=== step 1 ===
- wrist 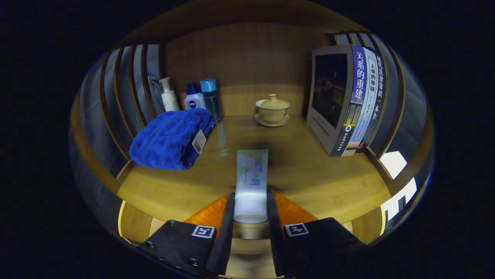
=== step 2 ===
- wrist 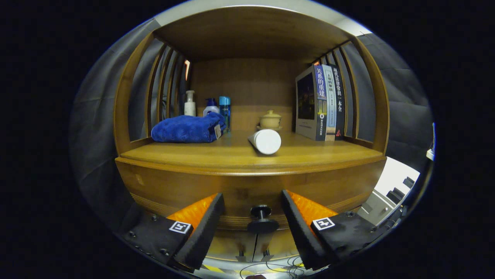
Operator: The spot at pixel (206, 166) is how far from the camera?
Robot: 15.1cm
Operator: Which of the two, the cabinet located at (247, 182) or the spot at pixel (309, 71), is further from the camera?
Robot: the spot at pixel (309, 71)
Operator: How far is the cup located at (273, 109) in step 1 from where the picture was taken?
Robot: 27.0cm
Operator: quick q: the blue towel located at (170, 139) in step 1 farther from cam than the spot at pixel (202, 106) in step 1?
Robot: nope
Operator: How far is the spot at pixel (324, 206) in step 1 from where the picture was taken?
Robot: 13.5cm
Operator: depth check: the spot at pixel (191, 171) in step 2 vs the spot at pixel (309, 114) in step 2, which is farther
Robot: the spot at pixel (309, 114) in step 2
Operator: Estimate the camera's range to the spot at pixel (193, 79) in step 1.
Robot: 30.9cm
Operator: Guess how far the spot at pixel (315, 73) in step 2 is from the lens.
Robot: 26.4cm
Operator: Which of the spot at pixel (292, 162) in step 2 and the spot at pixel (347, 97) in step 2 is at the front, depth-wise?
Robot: the spot at pixel (292, 162) in step 2
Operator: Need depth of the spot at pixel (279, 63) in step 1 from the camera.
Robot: 27.6cm
